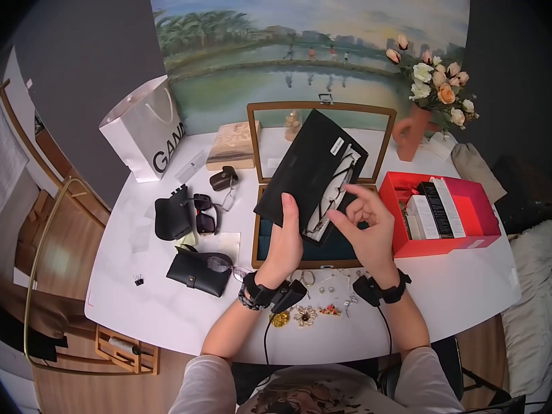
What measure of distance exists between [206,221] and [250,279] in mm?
345

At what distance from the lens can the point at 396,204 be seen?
0.474m

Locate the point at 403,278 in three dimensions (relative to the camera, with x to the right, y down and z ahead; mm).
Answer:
(215, 119, 296)

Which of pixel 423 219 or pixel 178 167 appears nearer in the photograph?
pixel 423 219

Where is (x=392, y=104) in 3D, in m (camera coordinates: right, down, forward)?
(0.472, -0.427, 0.697)

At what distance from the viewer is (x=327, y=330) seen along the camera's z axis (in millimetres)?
403

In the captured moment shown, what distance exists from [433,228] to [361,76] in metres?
0.600

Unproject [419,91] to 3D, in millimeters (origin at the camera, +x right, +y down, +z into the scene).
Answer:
(410, -344, 442)

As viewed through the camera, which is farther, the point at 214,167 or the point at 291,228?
the point at 214,167

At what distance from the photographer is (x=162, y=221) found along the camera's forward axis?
587 millimetres

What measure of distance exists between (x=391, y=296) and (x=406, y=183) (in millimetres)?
369

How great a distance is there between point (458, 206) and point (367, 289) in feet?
1.374

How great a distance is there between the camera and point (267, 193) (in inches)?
10.65

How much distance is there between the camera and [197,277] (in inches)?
18.73

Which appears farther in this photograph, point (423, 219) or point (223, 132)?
point (223, 132)

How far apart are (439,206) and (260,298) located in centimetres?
51.5

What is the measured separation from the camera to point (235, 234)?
0.571 m

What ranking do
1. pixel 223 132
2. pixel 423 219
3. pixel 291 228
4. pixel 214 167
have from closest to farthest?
pixel 291 228
pixel 423 219
pixel 214 167
pixel 223 132

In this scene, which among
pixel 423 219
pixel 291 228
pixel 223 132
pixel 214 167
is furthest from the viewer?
pixel 223 132

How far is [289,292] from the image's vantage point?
12.20 inches

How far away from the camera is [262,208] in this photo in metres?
0.269

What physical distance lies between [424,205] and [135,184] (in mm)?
1007

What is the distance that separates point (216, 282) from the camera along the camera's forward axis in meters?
0.475
